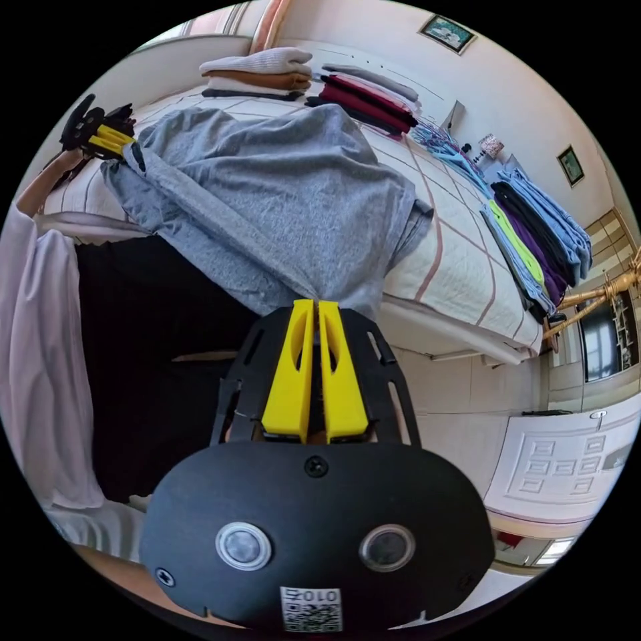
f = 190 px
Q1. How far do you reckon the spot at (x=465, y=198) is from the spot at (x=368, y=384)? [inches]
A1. Around 27.3 in.

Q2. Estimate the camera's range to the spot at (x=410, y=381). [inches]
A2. Around 33.4 in.

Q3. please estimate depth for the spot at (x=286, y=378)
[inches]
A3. Around 2.9 in.

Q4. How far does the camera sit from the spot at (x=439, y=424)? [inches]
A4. Around 32.9 in.

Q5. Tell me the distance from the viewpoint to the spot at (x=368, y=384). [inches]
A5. Around 2.9 in.

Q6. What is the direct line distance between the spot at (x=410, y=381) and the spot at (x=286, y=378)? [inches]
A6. Around 36.7 in.

